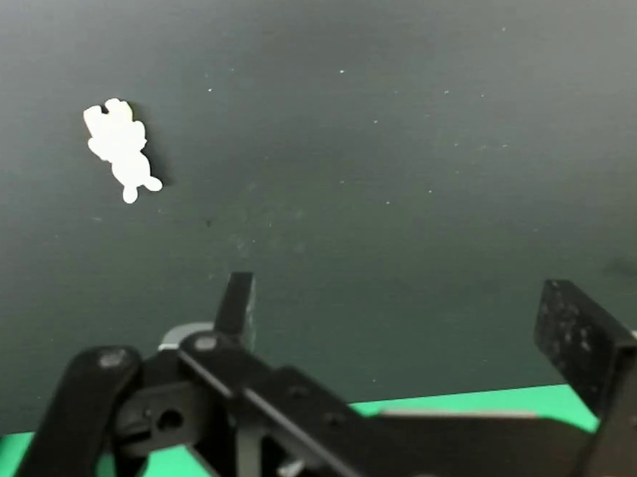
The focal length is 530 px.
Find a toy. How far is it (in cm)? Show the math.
Location: (118, 146)
Edges: (102, 106), (140, 187)
Size in pixels = √((140 - 102)² + (187 - 106)²) = 89 px
Actual size ≈ 8.2 cm
Depth = focal length × actual size / size in pixels = 530 × 8.2 / 89 = 48.8 cm
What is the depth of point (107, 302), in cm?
63.5
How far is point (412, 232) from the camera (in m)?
0.590
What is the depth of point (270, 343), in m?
0.689
